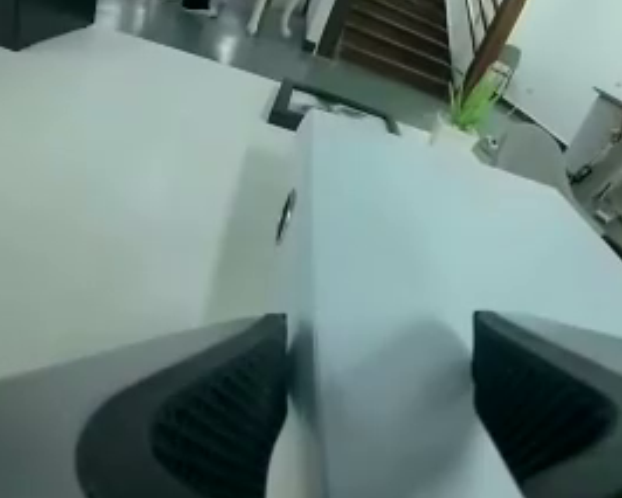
The range from the camera to the spot at (330, 59) is 2.6 metres.
Depth comparison of the spot at (342, 47) and the spot at (597, 115): the farther is the spot at (342, 47).
The distance between the lens and the spot at (419, 104) is 2.5 metres.
In this photo, of the spot at (351, 148) and the spot at (422, 237), the more distant one is the spot at (351, 148).
